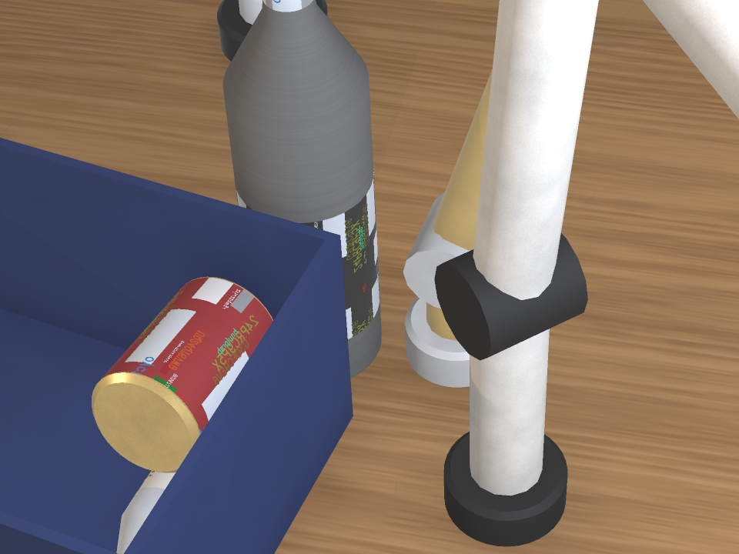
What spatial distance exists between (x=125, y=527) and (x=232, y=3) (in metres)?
0.53

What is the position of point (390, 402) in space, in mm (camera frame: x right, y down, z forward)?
(14, 84, 1197)

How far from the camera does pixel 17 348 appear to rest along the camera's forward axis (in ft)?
4.07

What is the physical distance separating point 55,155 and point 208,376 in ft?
0.62

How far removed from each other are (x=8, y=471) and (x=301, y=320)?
0.25 meters

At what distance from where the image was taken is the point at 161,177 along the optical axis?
4.464 ft

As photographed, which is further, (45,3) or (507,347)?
(45,3)

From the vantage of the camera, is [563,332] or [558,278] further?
[563,332]

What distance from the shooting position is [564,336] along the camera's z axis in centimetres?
123.2

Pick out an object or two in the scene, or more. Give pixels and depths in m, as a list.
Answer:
- can (178,372): 1.038 m

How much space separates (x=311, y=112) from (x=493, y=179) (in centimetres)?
17.3

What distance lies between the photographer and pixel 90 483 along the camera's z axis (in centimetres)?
115.5

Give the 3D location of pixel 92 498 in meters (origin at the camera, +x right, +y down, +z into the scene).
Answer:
(-0.178, 0.142, 1.147)

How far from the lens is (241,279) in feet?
3.70

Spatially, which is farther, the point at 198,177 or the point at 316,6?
the point at 198,177

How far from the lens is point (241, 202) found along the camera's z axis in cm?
111.8

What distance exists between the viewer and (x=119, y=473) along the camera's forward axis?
1.16 metres

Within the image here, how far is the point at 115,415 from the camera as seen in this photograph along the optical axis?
1.05m
